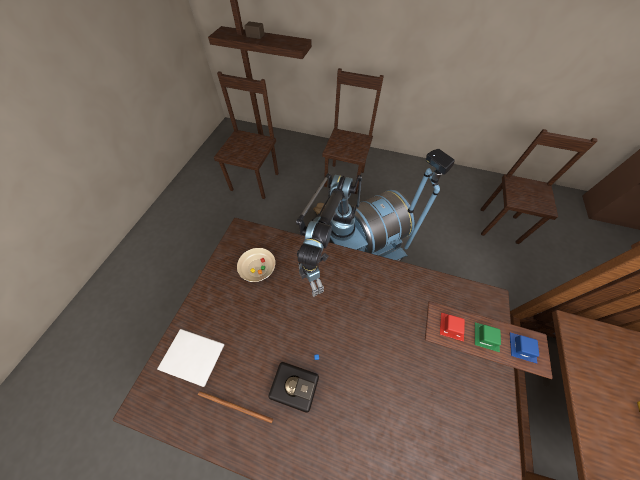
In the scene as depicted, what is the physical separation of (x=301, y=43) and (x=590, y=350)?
305.0 cm

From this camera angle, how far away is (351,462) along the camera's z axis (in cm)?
122.1

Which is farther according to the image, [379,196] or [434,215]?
[434,215]

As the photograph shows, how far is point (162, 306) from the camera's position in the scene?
2.36m

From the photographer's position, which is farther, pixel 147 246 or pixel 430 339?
pixel 147 246

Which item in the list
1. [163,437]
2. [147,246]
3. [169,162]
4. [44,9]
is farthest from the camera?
[169,162]

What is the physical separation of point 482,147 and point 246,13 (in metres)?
2.92

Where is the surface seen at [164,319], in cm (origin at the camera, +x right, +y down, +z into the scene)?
(-133.8, 68.4, 230.4)

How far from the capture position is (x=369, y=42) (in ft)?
8.50

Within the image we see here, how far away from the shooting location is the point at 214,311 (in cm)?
158.8

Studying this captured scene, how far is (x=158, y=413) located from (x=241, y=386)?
1.331ft

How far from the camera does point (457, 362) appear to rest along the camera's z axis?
4.756ft

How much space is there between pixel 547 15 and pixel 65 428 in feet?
15.50

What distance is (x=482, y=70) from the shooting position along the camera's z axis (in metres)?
2.50

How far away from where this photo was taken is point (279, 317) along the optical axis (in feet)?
5.16

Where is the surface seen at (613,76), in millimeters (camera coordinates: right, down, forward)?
(2484, -1384, 2265)

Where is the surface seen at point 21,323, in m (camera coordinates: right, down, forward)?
(-2.297, 0.642, 2.059)

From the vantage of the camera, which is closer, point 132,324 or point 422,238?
point 132,324

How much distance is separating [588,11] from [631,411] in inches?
106.81

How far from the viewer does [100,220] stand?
96.76 inches

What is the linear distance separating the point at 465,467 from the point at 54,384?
2801mm

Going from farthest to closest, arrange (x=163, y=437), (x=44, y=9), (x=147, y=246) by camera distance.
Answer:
(x=147, y=246) > (x=44, y=9) > (x=163, y=437)

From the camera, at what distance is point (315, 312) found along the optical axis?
159.0 centimetres
